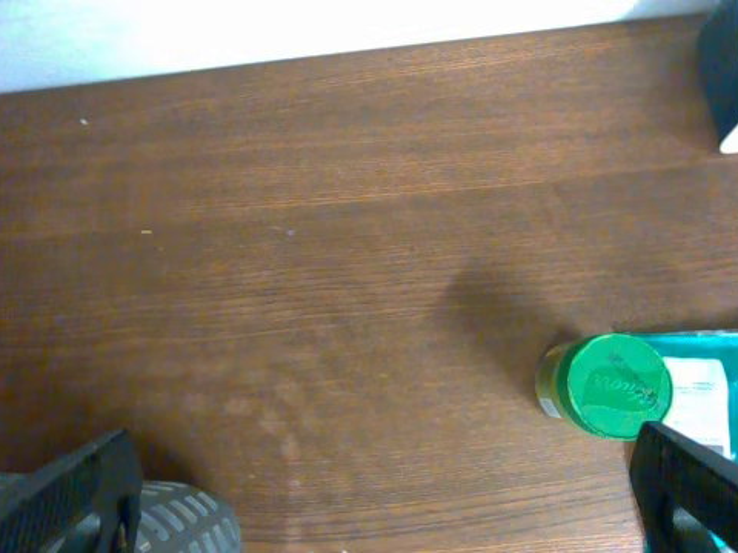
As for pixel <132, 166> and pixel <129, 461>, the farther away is pixel <132, 166>.
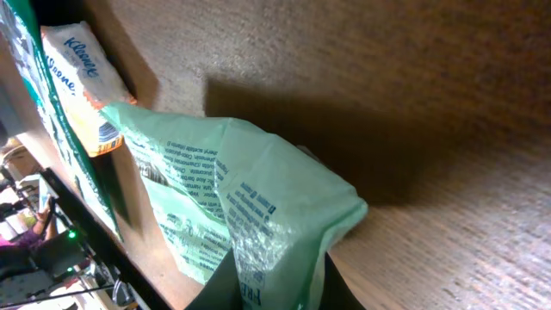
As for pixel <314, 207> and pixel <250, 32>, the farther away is pixel <250, 32>.
